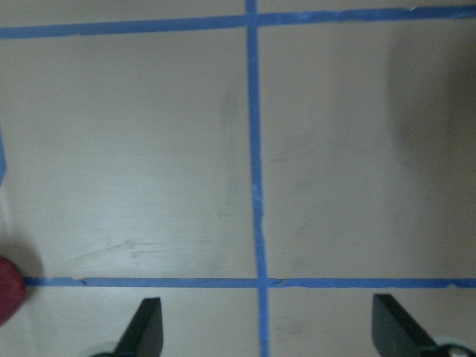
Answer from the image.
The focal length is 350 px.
**What's the sideways correction so the jaws line up with the maroon apple (mm)?**
Left by 236 mm.

**fingertips to the maroon apple, forward component along the gripper's pointing direction only (mm)?**
About 171 mm.

